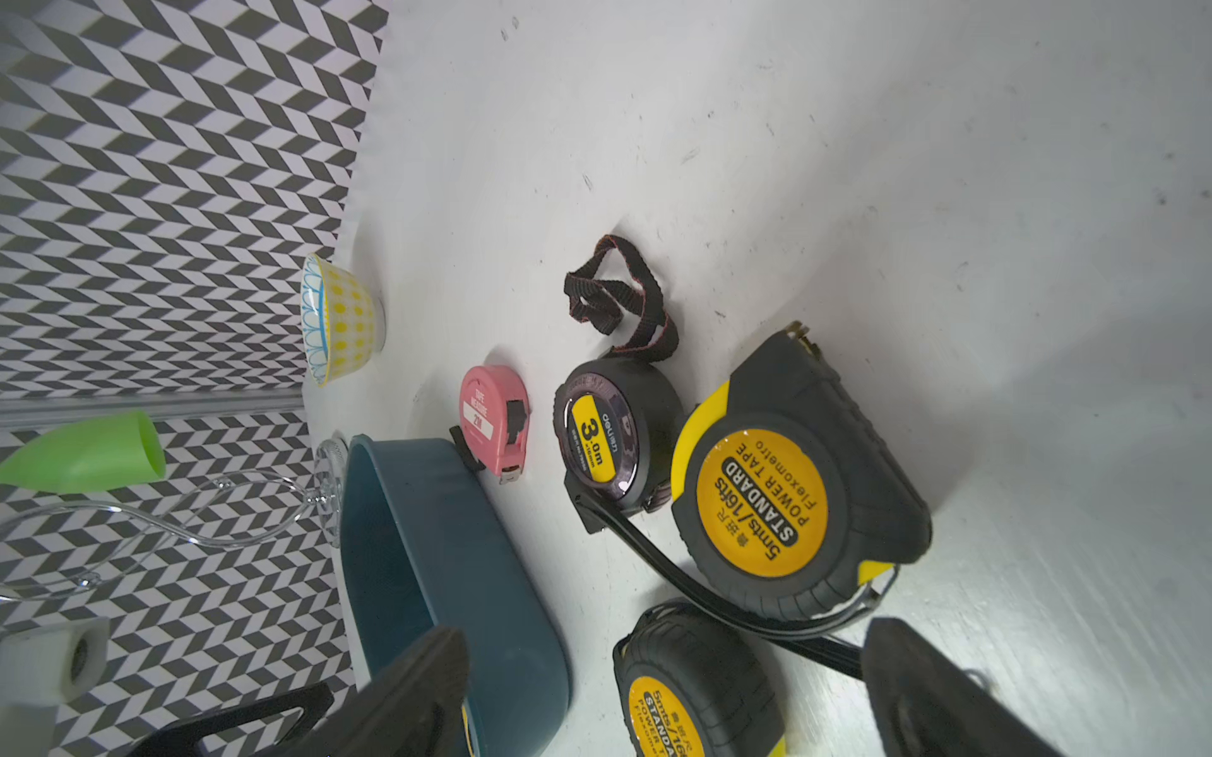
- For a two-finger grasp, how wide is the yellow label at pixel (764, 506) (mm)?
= 37
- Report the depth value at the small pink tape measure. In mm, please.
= 250
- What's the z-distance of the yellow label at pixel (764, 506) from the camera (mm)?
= 121
